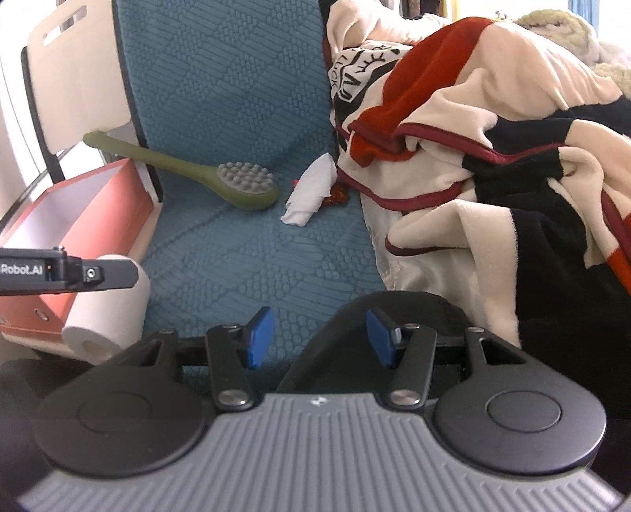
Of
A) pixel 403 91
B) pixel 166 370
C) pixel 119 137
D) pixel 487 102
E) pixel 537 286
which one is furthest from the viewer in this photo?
pixel 119 137

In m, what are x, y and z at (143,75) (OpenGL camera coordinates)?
(-0.316, 0.300, -0.384)

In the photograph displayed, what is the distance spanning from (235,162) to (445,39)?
0.420 meters

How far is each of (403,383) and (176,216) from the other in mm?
526

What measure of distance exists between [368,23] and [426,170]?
341mm

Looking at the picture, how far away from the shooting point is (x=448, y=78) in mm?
233

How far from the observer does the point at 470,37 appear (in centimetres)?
21.6

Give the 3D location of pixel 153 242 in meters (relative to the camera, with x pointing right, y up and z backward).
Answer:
(-0.291, 0.002, -0.447)

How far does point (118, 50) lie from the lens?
1.154ft

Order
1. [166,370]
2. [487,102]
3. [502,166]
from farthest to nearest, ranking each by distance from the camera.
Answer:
[487,102] > [502,166] > [166,370]

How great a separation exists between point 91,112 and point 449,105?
641 millimetres

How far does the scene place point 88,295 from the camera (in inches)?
9.63

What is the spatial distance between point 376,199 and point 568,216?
239mm

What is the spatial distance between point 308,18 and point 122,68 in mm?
351

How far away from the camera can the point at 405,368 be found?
2.63 inches

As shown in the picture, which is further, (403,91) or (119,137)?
(119,137)

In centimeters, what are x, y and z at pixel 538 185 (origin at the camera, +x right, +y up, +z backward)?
(16.6, 4.4, -17.2)

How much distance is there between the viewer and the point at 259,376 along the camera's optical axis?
0.893 feet

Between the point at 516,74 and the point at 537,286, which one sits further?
the point at 516,74

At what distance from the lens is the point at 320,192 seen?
44.9 cm

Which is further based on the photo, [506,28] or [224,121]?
[224,121]

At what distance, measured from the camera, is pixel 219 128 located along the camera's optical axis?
0.481 meters

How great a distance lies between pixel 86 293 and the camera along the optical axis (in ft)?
0.807
